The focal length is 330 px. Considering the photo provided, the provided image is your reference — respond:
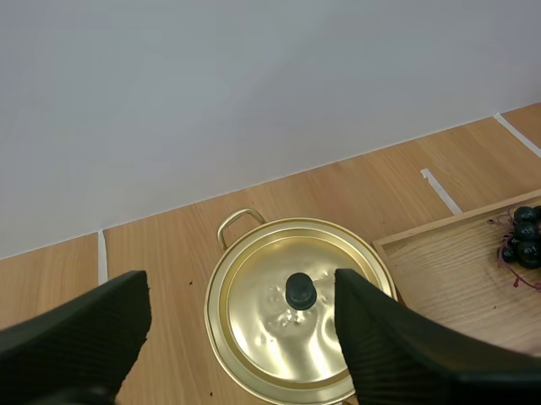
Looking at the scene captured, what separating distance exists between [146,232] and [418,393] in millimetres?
428

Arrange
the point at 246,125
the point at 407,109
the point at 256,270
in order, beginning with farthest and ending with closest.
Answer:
the point at 407,109, the point at 246,125, the point at 256,270

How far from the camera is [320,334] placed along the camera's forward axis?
0.894 feet

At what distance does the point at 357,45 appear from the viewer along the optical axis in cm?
34.5

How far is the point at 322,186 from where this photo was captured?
0.461 m

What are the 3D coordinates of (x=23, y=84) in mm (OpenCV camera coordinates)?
(-212, -96, 275)

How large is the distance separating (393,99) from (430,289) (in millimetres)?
238

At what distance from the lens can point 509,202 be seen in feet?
1.281

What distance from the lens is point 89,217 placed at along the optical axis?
1.388 feet

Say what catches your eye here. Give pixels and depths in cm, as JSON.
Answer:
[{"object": "pot", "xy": [254, 337], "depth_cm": 28.0}]

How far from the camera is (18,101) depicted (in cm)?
28.5

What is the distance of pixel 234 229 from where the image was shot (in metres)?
0.432

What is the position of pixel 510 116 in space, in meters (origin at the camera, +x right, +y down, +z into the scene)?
(0.367, -0.127, 0.509)

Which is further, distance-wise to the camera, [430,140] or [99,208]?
[430,140]

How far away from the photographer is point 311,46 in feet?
1.082

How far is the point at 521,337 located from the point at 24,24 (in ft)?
1.659

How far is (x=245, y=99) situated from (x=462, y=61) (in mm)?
281

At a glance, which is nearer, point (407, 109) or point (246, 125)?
point (246, 125)
